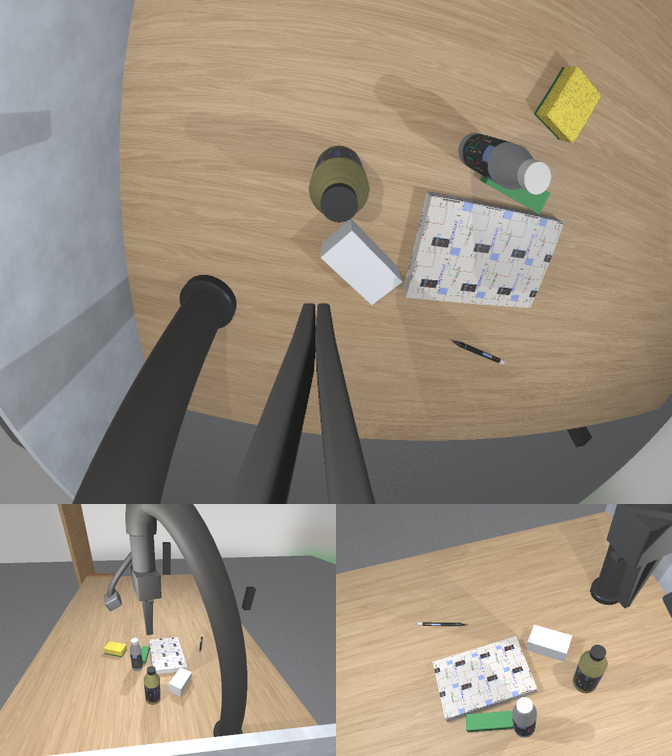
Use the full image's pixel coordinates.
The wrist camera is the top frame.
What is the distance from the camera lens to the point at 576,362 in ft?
1.85

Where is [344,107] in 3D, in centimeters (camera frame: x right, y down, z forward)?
(1.0, -17.3, 37.0)

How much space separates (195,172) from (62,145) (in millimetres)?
181

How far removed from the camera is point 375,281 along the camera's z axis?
1.377ft

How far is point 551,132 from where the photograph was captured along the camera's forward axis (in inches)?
14.55

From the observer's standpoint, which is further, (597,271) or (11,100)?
(597,271)

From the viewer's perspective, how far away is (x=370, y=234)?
0.44 metres

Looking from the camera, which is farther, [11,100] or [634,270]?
[634,270]

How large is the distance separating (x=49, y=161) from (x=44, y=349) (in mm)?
214

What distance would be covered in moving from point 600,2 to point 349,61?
1.337ft

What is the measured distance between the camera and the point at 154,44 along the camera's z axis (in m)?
0.33

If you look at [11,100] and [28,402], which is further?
[28,402]

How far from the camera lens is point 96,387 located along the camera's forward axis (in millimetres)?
386

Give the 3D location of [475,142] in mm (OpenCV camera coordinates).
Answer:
(161, -127, 346)

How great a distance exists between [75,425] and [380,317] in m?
0.49

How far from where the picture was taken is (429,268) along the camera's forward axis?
43.4 cm

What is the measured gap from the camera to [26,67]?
0.577ft
